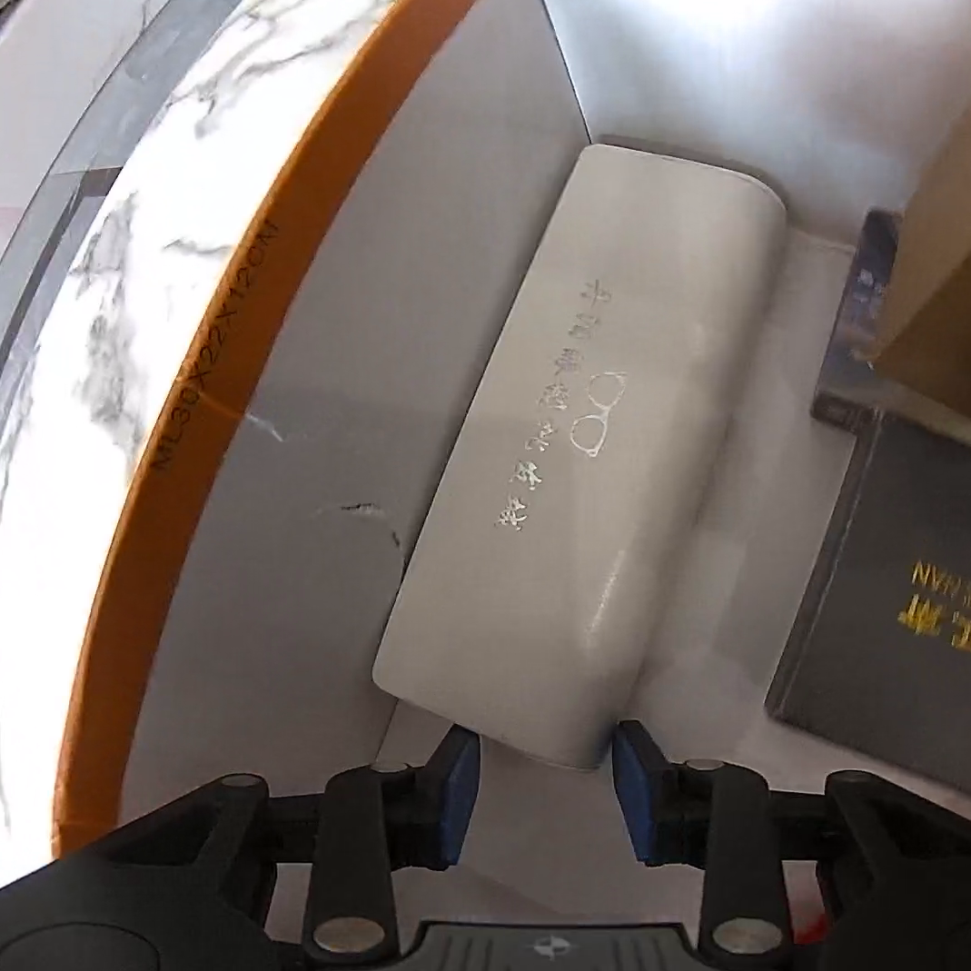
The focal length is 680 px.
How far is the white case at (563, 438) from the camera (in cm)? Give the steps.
True size ≈ 5.2 cm
Opposite edges: (470, 405), (702, 488)
Size in the image = √((702 − 470)² + (488 − 405)²) = 246 px
Distance from the camera = focal length × true size / size in the image = 680 × 5.2 / 246 = 14.4 cm
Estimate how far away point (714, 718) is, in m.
0.153
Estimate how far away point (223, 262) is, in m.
0.210
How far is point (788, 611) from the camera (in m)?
0.151
